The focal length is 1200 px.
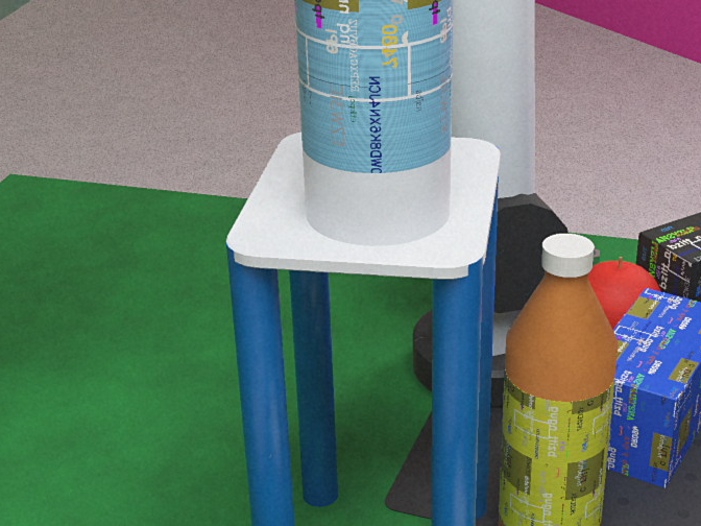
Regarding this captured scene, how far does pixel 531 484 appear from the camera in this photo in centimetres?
75.5

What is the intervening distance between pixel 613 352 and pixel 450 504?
0.15 meters

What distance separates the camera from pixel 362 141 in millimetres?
571

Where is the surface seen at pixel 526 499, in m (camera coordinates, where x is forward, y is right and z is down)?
(0.763, 0.112, 0.151)

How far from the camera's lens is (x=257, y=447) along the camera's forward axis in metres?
0.66

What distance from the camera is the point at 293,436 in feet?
2.99

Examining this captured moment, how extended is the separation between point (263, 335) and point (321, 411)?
0.619 feet

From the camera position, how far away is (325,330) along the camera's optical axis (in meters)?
0.77

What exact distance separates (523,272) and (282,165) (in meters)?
0.27

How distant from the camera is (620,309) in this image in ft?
3.14

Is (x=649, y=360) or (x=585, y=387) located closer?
(x=585, y=387)

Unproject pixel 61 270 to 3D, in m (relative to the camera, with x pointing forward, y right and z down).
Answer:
(1.145, -0.274, 0.007)

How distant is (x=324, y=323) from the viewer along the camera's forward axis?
0.77 m

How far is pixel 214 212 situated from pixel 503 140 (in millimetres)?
471

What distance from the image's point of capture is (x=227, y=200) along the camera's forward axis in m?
1.27

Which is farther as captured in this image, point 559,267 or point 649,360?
point 649,360
